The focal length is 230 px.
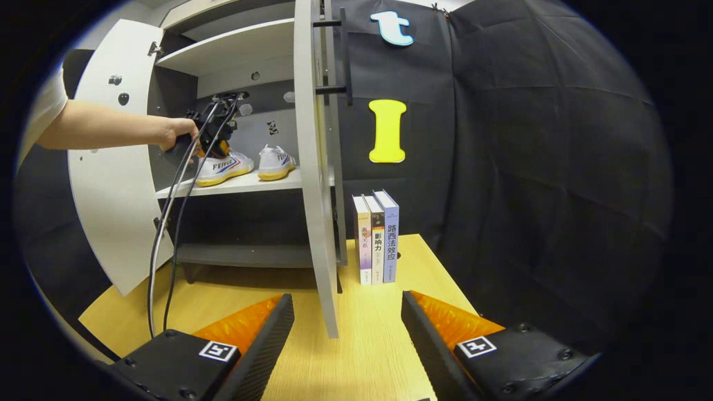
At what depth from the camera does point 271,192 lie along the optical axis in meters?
0.74

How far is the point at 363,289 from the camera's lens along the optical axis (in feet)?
1.76

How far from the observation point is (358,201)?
601 mm

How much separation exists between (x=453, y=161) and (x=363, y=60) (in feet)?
2.12

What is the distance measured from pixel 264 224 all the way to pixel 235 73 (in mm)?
613

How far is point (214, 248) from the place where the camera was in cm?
51.5

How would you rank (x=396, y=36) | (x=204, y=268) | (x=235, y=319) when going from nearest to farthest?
(x=235, y=319) → (x=204, y=268) → (x=396, y=36)

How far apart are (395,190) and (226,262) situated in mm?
709

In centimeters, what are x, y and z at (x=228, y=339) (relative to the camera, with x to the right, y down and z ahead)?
(-6.0, 7.6, 7.2)

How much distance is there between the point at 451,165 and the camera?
0.95 metres

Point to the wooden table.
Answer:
(343,373)

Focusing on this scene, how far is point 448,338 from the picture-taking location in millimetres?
78

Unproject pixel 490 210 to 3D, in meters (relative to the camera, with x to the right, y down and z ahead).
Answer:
(0.547, 0.049, 0.781)

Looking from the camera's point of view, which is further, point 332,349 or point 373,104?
point 373,104

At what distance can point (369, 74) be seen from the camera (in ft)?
2.49

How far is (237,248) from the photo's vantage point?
20.50 inches

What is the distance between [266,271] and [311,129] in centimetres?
60.2

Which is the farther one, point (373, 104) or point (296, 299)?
point (373, 104)
